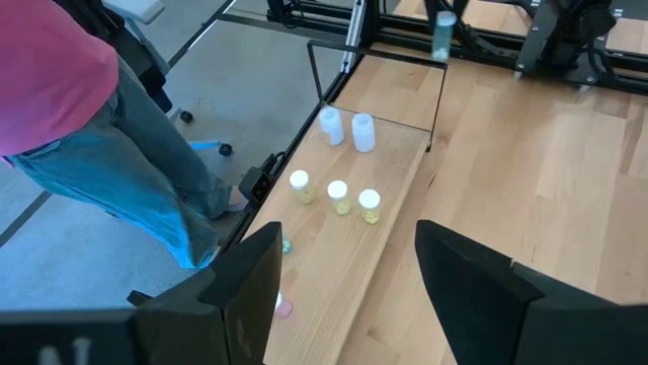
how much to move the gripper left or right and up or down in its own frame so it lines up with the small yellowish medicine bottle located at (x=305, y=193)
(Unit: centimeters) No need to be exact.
Left by 4 centimetres, down by 13 centimetres.
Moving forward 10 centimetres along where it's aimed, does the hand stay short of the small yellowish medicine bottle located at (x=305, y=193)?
Yes.
